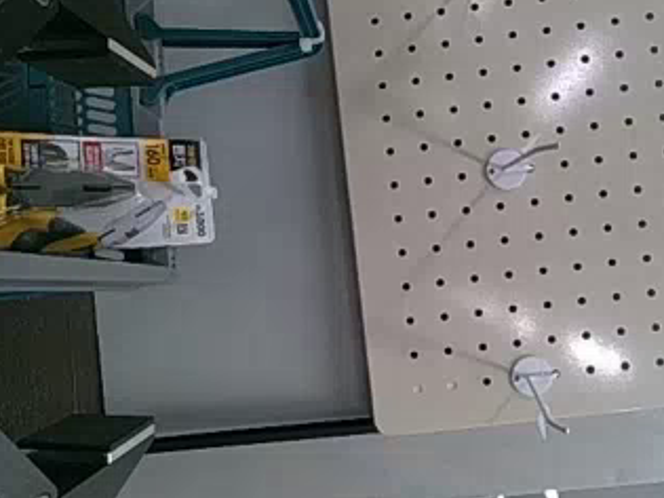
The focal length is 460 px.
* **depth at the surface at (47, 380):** 0.440 m
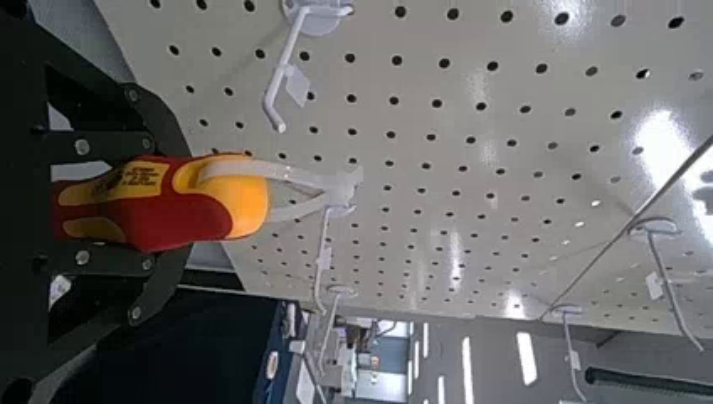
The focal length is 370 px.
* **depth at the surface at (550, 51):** 0.208 m
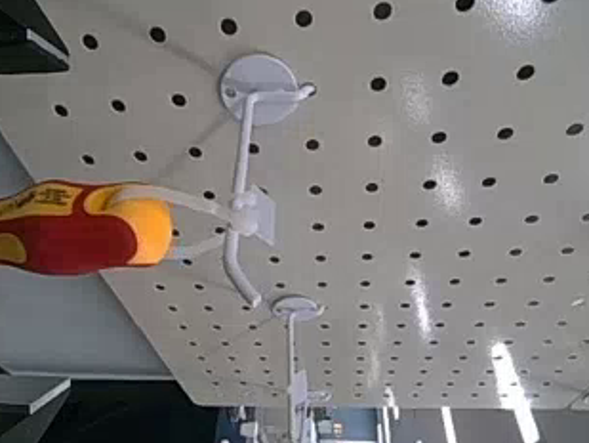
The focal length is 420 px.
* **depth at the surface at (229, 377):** 0.407 m
